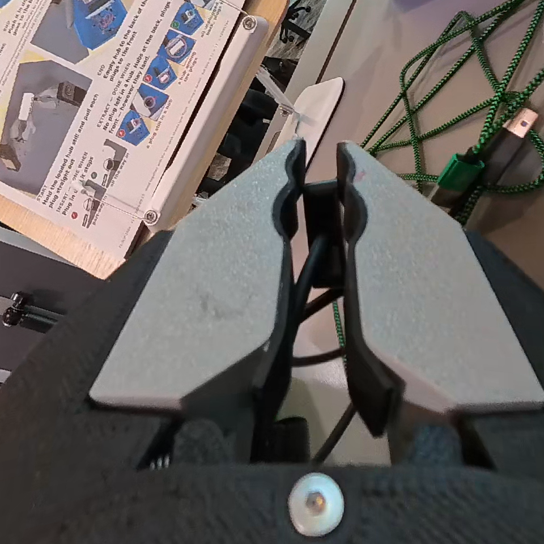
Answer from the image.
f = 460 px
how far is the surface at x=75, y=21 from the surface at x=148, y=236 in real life 22.5 cm
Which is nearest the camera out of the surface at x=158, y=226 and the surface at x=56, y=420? The surface at x=56, y=420
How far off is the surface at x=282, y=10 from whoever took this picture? 38.3 cm
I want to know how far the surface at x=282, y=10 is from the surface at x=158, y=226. 22.6 cm
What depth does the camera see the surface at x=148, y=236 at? 43.0 cm
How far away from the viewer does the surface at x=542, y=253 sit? 17.1 cm
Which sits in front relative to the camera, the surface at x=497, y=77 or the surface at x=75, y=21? The surface at x=497, y=77
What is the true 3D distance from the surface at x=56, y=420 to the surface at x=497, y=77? 25.2 cm
